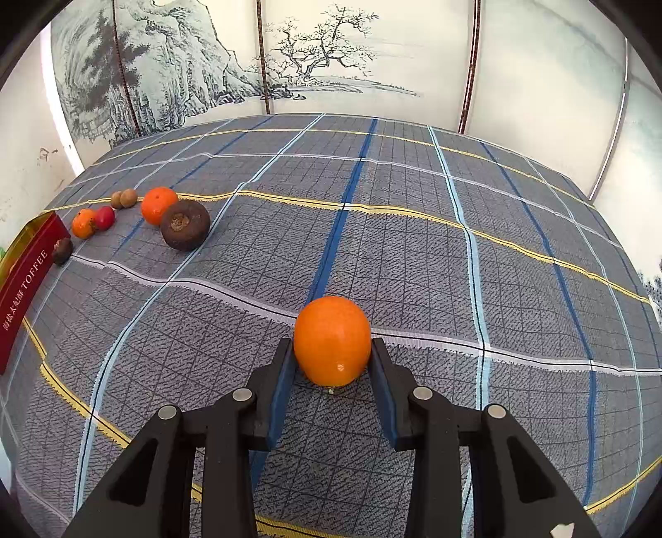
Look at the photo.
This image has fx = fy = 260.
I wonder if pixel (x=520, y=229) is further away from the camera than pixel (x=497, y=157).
No
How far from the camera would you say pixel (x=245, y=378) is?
11.8 cm
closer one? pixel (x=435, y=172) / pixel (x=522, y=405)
Pixel (x=522, y=405)
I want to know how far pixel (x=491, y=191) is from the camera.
24.1 cm
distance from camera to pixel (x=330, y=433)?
10.1 cm
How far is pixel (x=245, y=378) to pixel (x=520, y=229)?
26.4 cm
